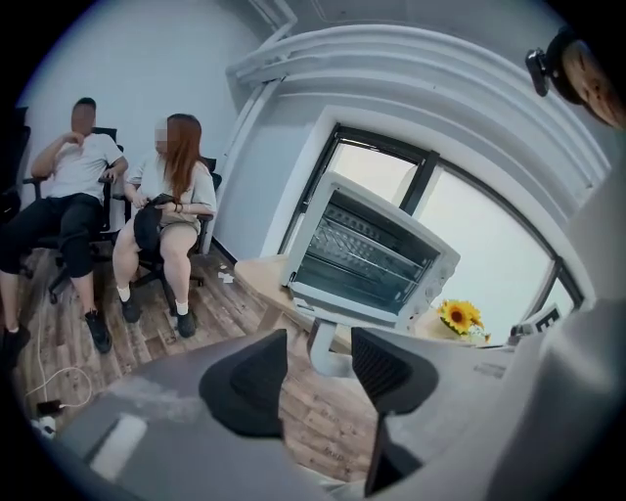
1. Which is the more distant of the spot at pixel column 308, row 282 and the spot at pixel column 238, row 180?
the spot at pixel column 238, row 180
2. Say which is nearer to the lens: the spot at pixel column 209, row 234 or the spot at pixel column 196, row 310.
the spot at pixel column 196, row 310
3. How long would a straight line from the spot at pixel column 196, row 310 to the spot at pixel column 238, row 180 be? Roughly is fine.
1.3 m
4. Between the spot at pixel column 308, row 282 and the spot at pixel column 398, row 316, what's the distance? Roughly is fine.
0.3 m
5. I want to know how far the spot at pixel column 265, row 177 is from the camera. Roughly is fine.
1.2 m
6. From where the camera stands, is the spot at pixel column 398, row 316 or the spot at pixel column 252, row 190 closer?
the spot at pixel column 398, row 316
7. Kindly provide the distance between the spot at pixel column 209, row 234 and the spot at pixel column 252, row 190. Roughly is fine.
0.7 m
